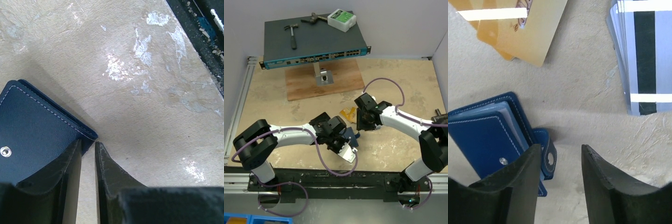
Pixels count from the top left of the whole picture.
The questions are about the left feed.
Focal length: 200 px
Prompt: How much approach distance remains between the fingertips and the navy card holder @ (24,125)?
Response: approximately 1.0 centimetres

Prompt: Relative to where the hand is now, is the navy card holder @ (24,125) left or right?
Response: left

